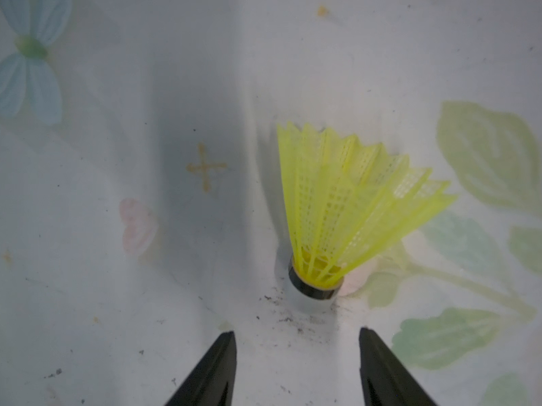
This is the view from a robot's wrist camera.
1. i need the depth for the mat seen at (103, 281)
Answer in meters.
Estimated at 0.181 meters.
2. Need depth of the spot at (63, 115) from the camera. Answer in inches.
It's roughly 6.9 inches from the lens.
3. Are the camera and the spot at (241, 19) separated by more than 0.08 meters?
Yes.
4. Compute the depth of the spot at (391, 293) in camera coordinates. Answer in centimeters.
11.1 centimeters.
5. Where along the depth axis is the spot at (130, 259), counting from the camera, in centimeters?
Looks like 16.9 centimeters.
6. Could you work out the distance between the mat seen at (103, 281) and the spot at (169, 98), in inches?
About 5.4 inches apart.
